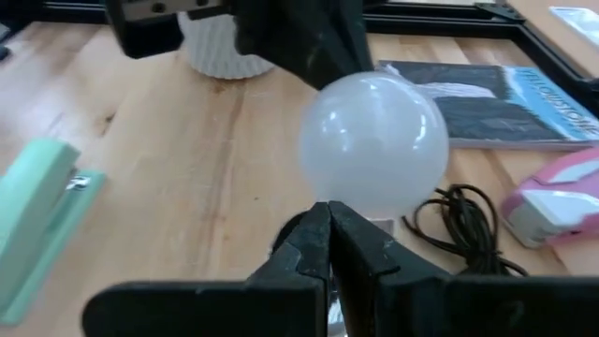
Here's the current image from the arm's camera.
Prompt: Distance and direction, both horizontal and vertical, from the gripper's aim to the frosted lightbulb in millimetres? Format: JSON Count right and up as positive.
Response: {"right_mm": 20, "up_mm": 21}

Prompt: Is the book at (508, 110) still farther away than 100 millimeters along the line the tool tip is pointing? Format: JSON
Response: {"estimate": true}

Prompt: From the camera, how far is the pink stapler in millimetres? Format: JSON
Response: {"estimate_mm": 216}

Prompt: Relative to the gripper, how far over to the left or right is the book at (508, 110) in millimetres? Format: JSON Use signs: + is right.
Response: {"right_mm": 219}

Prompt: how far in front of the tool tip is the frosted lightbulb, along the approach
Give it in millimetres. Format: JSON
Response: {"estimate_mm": 21}

